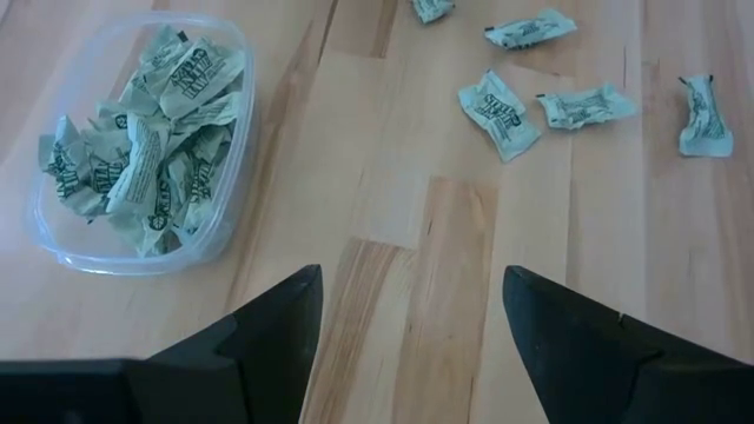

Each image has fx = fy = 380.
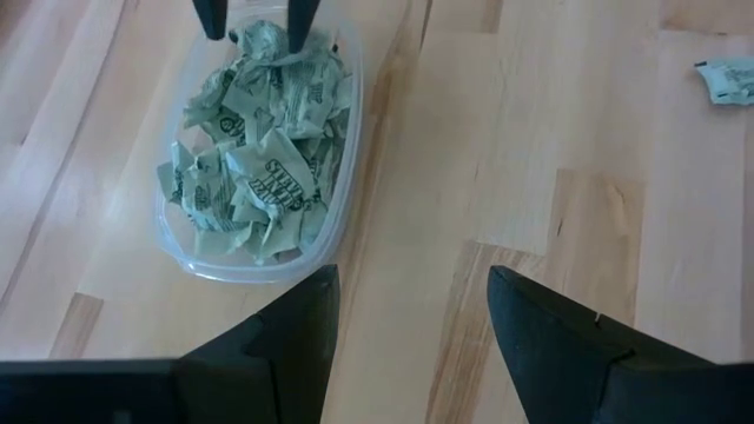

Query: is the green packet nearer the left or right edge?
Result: right
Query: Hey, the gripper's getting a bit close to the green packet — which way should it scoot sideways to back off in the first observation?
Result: left
